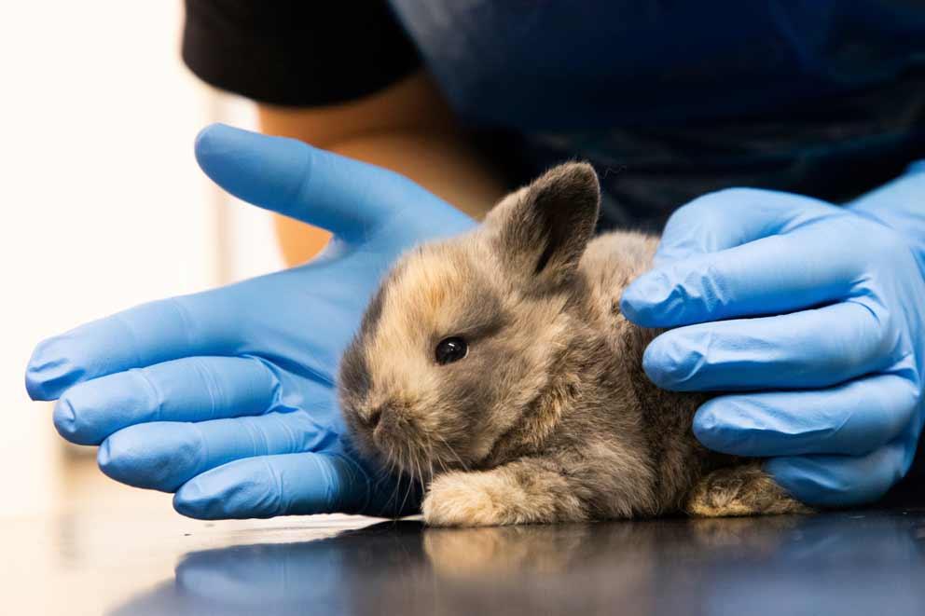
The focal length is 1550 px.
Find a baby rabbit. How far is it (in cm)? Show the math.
Location: (532, 376)
Endpoints: (391, 275), (808, 510)
Span in the image = sqrt((808 - 391)^2 + (510 - 275)^2) = 479 px
True span ≈ 13.9 cm
Depth = focal length * true span / span in the image = 1550 * 13.9 / 479 = 45.0 cm
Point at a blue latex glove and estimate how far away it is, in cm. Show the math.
Location: (246, 349)
Endpoints: (142, 486), (384, 170)
Span in the image = sqrt((384 - 142)^2 + (486 - 170)^2) = 398 px
True span ≈ 12.5 cm
Depth = focal length * true span / span in the image = 1550 * 12.5 / 398 = 48.7 cm
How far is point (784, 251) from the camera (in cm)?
45.3
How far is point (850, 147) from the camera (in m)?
0.552
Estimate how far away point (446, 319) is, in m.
0.452
